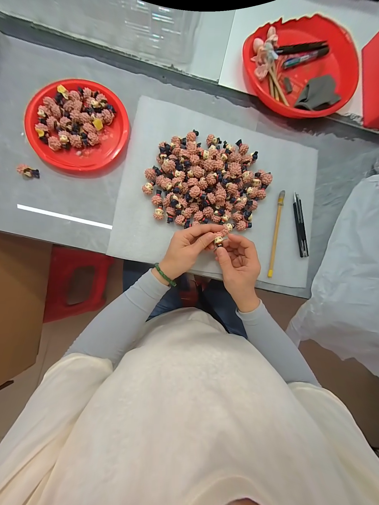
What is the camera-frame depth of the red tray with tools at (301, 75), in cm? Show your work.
Opposite edges: (243, 66), (359, 66)
Physical span parallel to the image plane ≈ 26.0 cm
Apparent span = 359 − 243 = 116 px
Focal length ≈ 170 px
Distance = focal length × physical span / apparent span = 170 × 26.0 / 116 = 38.1 cm
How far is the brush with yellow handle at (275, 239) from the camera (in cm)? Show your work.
Opposite edges: (282, 190), (269, 278)
Physical span parallel to the image plane ≈ 18.5 cm
Apparent span = √((282 − 269)² + (278 − 190)²) = 89 px
Distance = focal length × physical span / apparent span = 170 × 18.5 / 89 = 35.3 cm
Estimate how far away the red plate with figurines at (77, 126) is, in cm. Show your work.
Opposite edges: (24, 126), (129, 126)
Physical span parallel to the image plane ≈ 20.8 cm
Apparent span = 129 − 24 = 105 px
Distance = focal length × physical span / apparent span = 170 × 20.8 / 105 = 33.7 cm
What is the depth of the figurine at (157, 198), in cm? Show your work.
Opposite edges: (157, 189), (157, 205)
Physical span parallel to the image plane ≈ 3.2 cm
Apparent span = 205 − 189 = 16 px
Distance = focal length × physical span / apparent span = 170 × 3.2 / 16 = 34.0 cm
